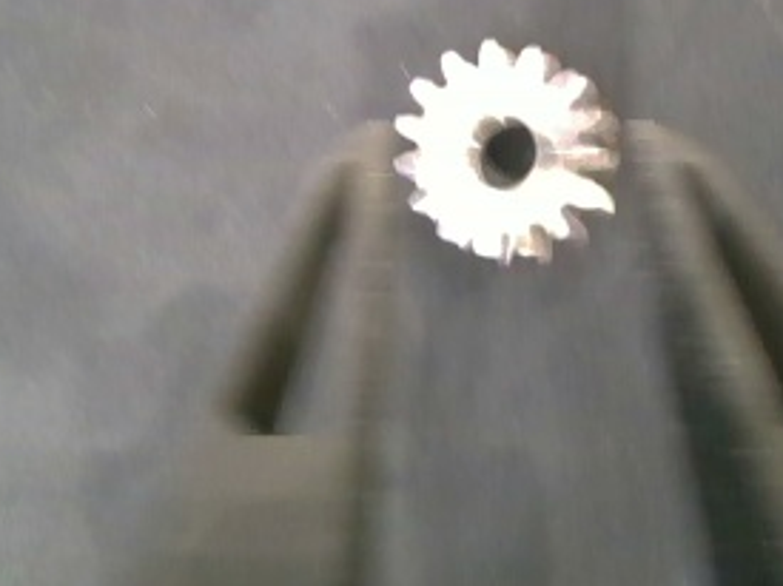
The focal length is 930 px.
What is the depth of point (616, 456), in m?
0.218
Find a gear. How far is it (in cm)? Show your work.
Position in the image: (513, 132)
Endpoints: (506, 52), (506, 263)
Apparent span = 263 − 52 = 211 px
Actual span ≈ 4.0 cm
Distance = focal length × actual span ÷ apparent span = 930 × 4.0 ÷ 211 = 17.6 cm
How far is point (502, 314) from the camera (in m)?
0.214
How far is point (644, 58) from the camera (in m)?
0.200
